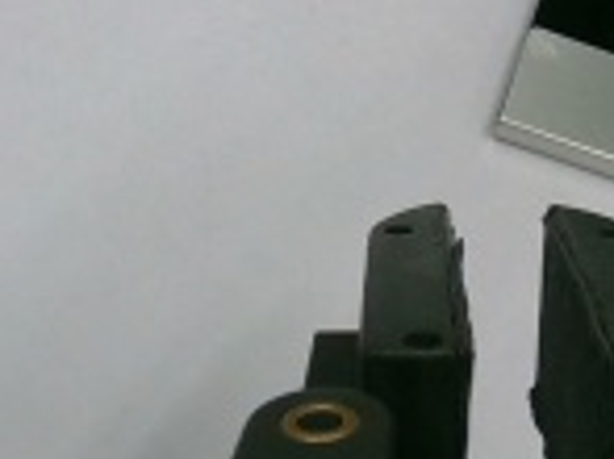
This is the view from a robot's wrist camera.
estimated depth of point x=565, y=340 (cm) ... 9.8
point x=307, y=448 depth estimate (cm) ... 7.3
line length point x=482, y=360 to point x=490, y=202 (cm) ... 3.6
